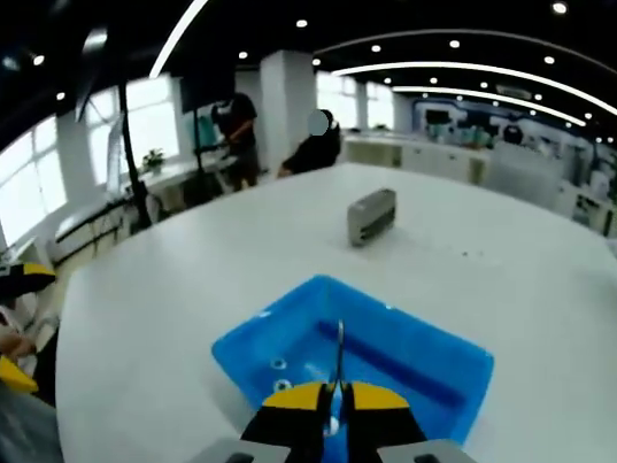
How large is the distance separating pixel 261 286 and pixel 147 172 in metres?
2.828

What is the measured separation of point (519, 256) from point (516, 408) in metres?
0.303

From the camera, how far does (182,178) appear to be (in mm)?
1748

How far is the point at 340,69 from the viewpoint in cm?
435.5

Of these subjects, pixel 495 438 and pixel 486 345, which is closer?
pixel 495 438

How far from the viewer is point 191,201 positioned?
247.6 cm

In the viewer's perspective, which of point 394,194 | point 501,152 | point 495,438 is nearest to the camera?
point 495,438

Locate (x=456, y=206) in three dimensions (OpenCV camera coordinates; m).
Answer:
(0.372, -0.075, 0.533)

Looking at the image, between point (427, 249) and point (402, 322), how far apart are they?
22.2cm

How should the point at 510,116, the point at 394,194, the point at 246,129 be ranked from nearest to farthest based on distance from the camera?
the point at 394,194 → the point at 246,129 → the point at 510,116

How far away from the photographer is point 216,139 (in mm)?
1520

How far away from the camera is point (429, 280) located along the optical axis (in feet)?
0.918

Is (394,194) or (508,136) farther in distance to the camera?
(508,136)

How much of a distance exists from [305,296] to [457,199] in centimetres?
58.3

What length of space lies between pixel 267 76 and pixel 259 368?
4.053 meters

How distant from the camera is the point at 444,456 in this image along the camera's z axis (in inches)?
1.42

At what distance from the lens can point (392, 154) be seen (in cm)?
341.2

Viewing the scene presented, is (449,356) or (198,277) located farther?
(198,277)

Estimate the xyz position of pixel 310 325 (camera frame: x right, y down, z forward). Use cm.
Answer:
(0.1, 9.1, 22.2)

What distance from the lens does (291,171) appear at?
198.3cm

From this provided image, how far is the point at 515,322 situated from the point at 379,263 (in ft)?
0.660

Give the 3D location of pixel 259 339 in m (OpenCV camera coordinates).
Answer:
(-0.042, 0.086, 0.180)

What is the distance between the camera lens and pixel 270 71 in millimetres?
3161
